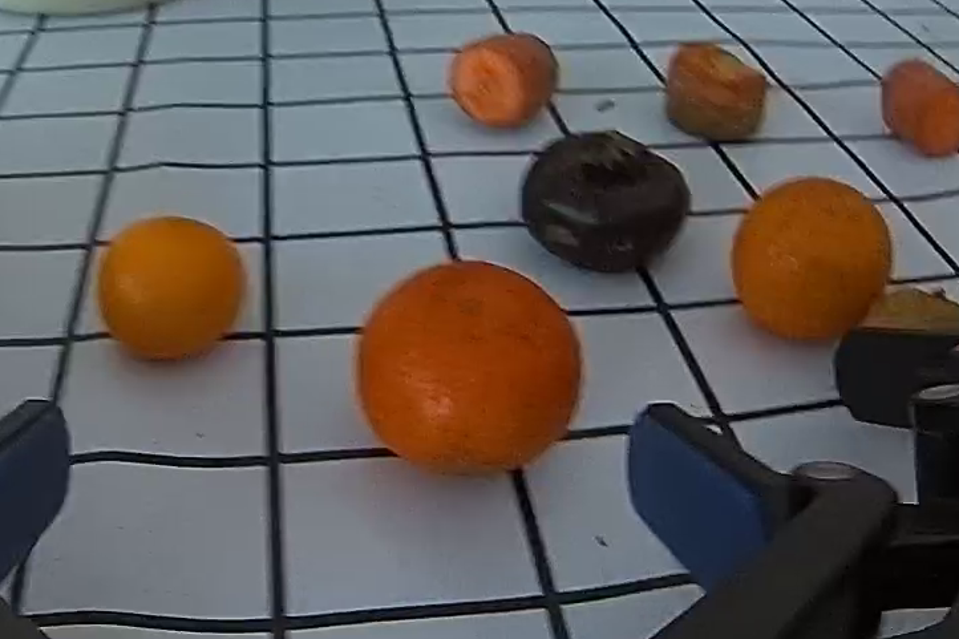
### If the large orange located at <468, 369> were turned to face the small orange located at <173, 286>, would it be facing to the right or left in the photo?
left

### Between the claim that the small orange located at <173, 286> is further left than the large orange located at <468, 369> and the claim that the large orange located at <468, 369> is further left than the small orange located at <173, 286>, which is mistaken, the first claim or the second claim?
the second claim

